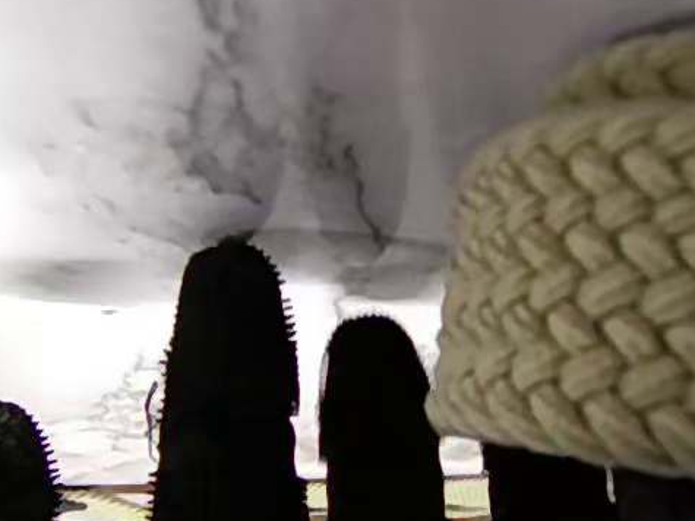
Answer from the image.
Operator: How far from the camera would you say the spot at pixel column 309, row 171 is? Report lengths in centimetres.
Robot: 11.3 cm
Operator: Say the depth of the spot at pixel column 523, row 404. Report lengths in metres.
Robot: 0.068 m
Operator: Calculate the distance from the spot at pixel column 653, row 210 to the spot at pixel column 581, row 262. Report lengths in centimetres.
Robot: 0.7 cm
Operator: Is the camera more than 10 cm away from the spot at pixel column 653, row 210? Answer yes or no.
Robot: No
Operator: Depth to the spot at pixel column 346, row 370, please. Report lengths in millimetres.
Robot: 113 mm
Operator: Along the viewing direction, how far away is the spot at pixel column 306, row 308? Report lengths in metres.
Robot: 0.163 m
